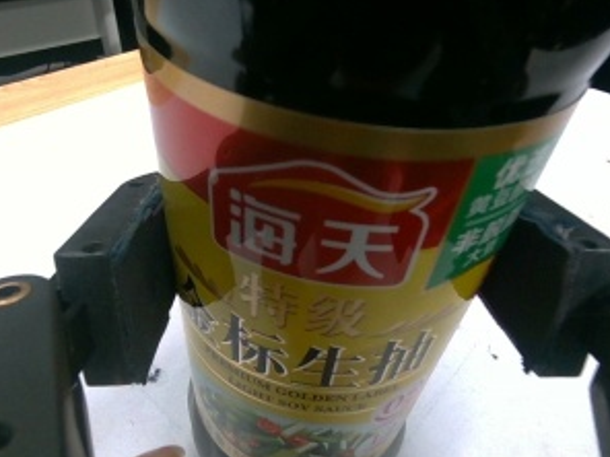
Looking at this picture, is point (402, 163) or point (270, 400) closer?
point (402, 163)

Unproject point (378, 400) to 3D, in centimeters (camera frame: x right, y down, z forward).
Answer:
(1.5, 3.5, 9.1)

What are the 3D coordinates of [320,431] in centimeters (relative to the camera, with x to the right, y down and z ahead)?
(0.3, 4.4, 9.6)

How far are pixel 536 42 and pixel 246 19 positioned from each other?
0.031 metres

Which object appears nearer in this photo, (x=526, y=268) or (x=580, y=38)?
(x=580, y=38)

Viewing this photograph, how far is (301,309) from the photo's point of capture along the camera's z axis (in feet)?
0.234

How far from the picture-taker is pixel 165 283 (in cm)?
9.1

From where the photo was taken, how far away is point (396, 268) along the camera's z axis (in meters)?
0.065

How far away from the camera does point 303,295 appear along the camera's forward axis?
2.72 inches

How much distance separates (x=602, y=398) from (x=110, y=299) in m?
0.082

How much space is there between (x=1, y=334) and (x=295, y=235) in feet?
0.142

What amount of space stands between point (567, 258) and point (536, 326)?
0.050 ft

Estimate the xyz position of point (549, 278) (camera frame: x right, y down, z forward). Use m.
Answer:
(0.044, 0.009, 0.080)

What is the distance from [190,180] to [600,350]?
74mm

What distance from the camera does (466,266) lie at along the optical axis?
0.237 ft

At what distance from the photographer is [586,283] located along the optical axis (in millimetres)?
77

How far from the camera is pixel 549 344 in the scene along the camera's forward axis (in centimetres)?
8.1

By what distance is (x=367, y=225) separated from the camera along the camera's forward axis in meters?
0.066

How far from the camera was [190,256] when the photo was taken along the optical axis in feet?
0.253

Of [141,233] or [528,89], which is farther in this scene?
[141,233]
